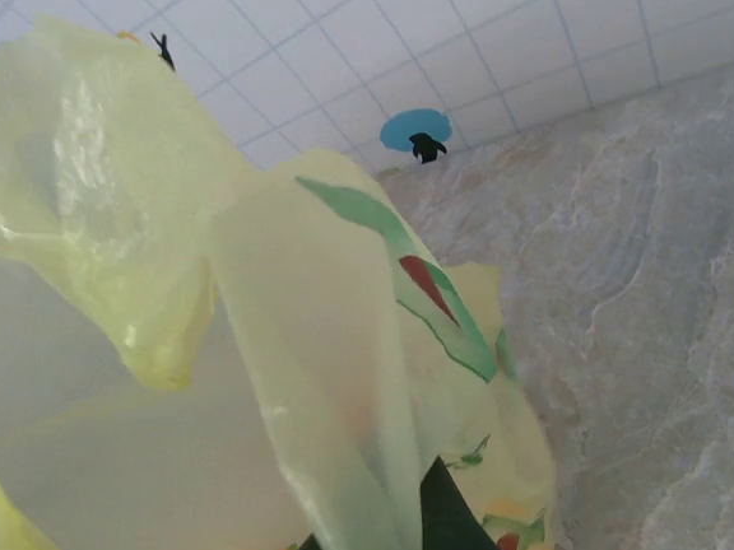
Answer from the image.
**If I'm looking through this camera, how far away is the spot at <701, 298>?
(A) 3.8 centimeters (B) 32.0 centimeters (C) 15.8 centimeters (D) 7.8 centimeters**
B

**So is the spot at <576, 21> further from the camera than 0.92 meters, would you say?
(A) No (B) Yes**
A

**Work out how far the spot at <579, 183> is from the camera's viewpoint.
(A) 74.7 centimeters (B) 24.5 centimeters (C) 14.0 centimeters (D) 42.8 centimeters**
D

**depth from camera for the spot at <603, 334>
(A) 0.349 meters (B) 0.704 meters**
A

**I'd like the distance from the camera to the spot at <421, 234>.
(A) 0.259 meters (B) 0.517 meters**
B

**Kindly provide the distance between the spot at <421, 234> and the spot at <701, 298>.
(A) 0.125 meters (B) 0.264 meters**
B

